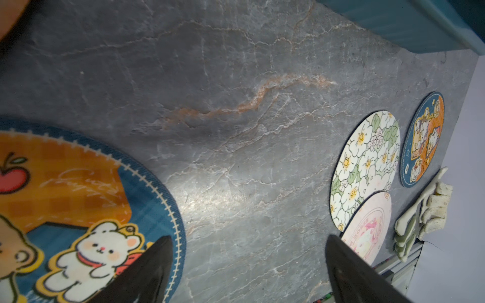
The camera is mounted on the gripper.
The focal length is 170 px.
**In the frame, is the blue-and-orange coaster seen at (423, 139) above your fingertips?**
yes

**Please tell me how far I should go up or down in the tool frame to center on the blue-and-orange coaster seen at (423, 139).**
4.5 centimetres down

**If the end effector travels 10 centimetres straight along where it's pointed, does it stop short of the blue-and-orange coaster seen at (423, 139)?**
yes

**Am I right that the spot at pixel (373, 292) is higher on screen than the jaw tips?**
no

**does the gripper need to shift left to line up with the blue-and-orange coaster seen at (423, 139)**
no

